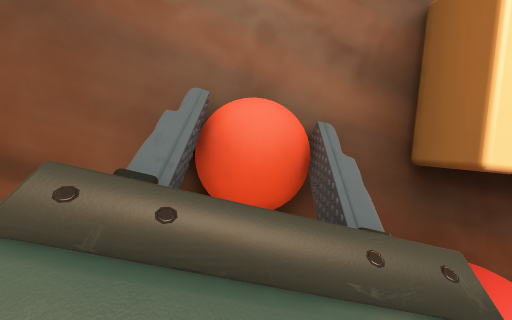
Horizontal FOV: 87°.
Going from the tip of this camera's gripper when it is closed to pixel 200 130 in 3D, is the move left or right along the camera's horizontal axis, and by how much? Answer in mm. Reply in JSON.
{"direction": "left", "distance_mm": 30}

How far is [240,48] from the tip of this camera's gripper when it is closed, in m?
0.043

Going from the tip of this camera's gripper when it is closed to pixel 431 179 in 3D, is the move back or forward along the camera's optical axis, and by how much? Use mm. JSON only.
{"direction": "forward", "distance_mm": 22}

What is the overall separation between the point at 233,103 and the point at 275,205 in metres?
0.057

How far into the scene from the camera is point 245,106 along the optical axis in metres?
0.135

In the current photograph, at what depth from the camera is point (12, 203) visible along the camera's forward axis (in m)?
0.052

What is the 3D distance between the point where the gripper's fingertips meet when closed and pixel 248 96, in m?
0.017

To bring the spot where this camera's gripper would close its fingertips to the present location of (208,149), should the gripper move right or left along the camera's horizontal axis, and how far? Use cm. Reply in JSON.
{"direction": "left", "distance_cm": 2.6}

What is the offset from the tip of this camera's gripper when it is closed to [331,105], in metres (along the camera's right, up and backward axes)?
(0.043, 0.011, -0.011)

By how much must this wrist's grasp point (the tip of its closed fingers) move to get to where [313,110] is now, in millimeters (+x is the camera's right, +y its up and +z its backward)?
(32, 8, -10)

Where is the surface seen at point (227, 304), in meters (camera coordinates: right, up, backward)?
(-0.005, -0.025, -0.047)

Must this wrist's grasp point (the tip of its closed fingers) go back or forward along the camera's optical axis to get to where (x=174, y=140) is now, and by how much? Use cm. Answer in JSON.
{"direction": "back", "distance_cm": 5.1}

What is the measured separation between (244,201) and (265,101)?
0.170 ft

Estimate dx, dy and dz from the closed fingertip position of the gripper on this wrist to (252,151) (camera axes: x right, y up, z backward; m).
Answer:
(-0.004, -0.017, 0.016)

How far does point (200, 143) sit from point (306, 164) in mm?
56

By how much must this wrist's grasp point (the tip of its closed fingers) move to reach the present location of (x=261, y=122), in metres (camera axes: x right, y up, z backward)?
(0.000, -0.003, 0.016)

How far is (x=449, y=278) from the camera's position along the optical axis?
67 mm

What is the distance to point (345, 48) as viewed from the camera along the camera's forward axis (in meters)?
0.162

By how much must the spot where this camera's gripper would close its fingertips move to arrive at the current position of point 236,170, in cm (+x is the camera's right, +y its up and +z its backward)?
(-1.2, -2.7, 1.6)

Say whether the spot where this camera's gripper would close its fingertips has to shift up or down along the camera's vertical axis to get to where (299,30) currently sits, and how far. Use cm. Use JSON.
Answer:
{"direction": "up", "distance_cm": 5.4}
